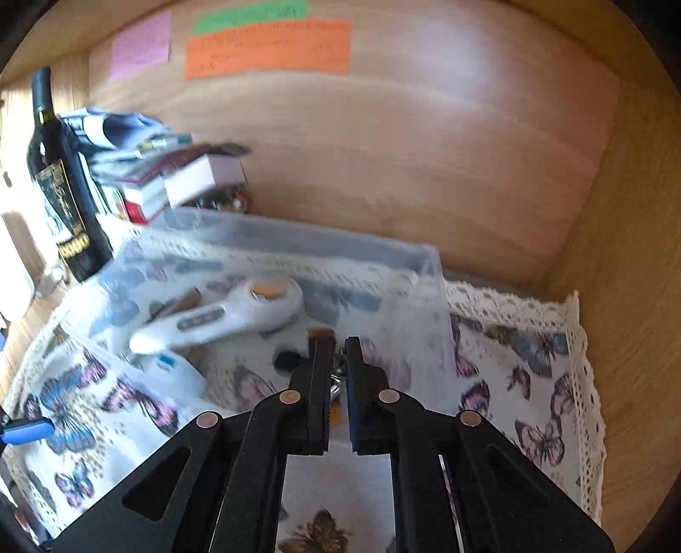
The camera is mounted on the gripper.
* **closer: the spot at (459,125) or the spot at (289,409):** the spot at (289,409)
* **distance camera to the spot at (327,231):** 208 mm
* **camera depth of the spot at (167,226):** 238 mm
* **further back: the spot at (358,317) or the spot at (276,503):** the spot at (358,317)
* **depth reading for the spot at (506,352):** 213 mm
